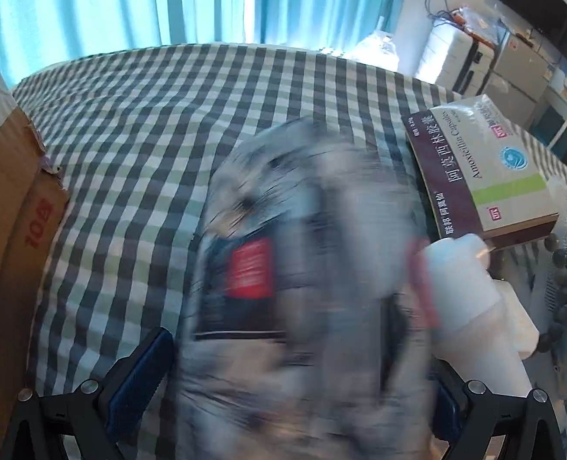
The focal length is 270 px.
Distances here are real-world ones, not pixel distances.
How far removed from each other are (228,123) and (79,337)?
16.1 cm

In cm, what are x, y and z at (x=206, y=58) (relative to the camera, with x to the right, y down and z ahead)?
(-7.4, -17.1, 21.6)

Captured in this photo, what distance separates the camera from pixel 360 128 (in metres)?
0.18

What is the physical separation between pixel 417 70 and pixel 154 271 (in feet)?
6.07

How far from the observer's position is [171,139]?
163 mm

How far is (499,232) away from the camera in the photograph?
0.308 feet

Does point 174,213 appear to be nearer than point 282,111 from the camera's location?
Yes

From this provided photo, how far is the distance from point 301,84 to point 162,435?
254 millimetres

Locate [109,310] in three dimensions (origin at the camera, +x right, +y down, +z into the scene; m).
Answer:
(-0.085, 0.037, 0.106)

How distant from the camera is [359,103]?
0.20 m

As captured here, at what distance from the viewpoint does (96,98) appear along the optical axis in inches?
7.49

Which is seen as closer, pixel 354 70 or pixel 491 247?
pixel 491 247

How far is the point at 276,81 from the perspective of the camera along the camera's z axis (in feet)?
0.67

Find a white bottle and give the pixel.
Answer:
(471, 300)

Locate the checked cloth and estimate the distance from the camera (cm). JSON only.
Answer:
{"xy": [154, 132], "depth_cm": 16.7}

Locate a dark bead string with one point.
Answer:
[562, 287]

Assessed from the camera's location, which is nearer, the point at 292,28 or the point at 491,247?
the point at 491,247

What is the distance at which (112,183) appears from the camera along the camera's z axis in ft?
0.47

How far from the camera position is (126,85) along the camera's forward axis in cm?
19.9

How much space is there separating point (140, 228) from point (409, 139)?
166 mm
